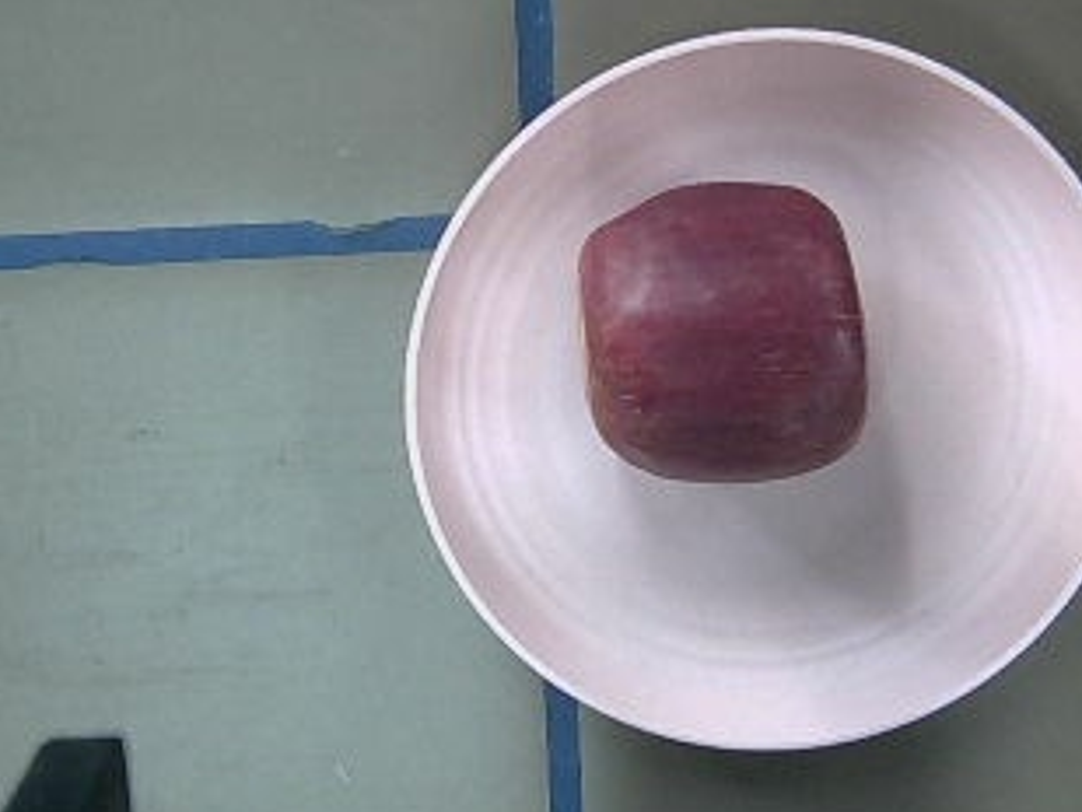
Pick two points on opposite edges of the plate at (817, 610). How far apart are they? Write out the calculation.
Real span: about 19.6 cm
Opposite edges: (773, 29), (773, 747)
Apparent span = 747 - 29 = 718 px
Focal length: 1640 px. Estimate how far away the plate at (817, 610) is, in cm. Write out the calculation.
Distance = focal length * real span / apparent span = 1640 * 19.6 / 718 = 44.8 cm
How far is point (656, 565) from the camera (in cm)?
46.8
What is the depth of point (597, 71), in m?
0.45
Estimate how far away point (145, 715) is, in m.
0.49
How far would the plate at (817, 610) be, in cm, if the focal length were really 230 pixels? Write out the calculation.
Distance = focal length * real span / apparent span = 230 * 19.6 / 718 = 6.3 cm
